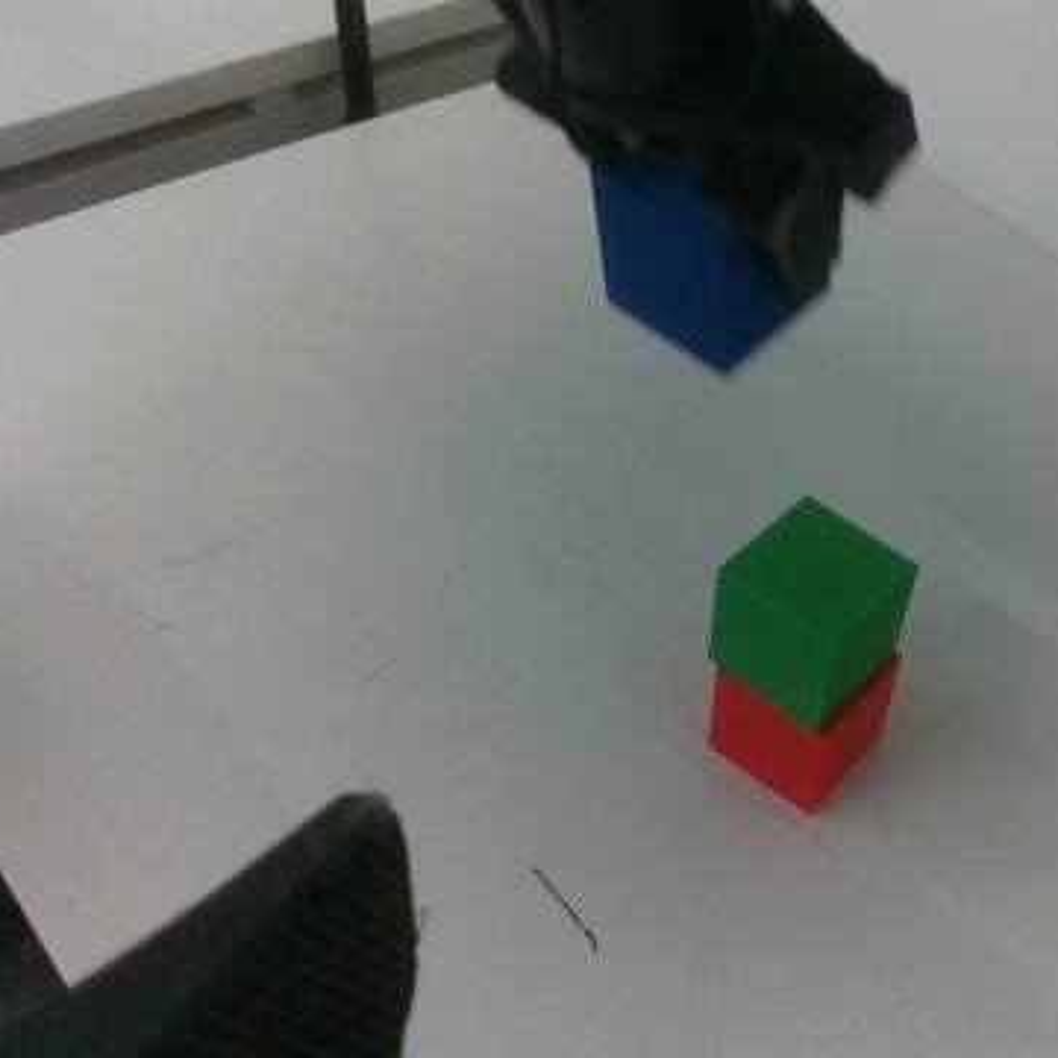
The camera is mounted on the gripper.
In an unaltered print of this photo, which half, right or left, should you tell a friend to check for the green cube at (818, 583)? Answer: Right
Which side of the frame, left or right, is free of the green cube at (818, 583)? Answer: Left
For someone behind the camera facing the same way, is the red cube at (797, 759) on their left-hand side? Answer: No
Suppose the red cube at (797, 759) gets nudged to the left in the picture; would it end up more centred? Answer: Yes
